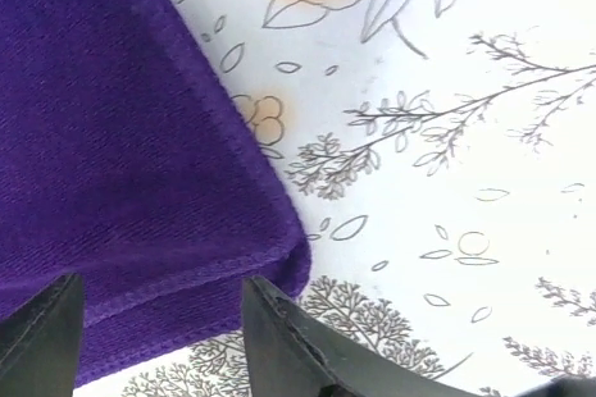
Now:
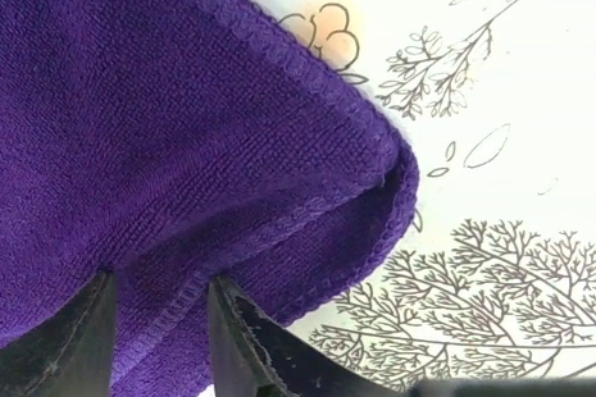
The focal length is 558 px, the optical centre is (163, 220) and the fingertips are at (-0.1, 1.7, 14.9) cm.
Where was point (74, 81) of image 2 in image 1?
[74, 103]
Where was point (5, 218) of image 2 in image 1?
out of view
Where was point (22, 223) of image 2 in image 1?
out of view
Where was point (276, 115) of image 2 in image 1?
[222, 187]
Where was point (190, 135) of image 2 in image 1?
[152, 177]
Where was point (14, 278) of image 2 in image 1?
out of view
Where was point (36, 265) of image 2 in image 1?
out of view
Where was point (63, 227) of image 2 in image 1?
[17, 213]
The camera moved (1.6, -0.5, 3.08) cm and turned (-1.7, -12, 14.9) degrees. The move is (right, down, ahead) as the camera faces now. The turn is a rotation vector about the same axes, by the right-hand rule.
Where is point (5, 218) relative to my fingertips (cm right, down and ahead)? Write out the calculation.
Match in image 1: out of view, so can't triangulate
Depth by eye ≈ 16.5 cm
Right of the camera = (x - centre x) * depth / focal length = (5 - 163) * 16.5 / 558 = -4.7 cm
Down from the camera = (y - centre y) * depth / focal length = (218 - 220) * 16.5 / 558 = -0.1 cm
From the fingertips = (right, down, depth) - fingertips = (-4.7, -0.1, 16.5) - (-0.1, 1.7, 14.9) = (-4.6, -1.8, 1.6) cm
Between the fingers? no
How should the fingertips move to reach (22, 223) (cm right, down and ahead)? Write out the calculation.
Match in image 1: out of view, so can't triangulate
Depth by eye ≈ 16.4 cm
Right of the camera = (x - centre x) * depth / focal length = (22 - 163) * 16.4 / 558 = -4.1 cm
Down from the camera = (y - centre y) * depth / focal length = (223 - 220) * 16.4 / 558 = 0.1 cm
From the fingertips = (right, down, depth) - fingertips = (-4.1, 0.1, 16.4) - (-0.1, 1.7, 14.9) = (-4.0, -1.6, 1.5) cm
Between the fingers? no
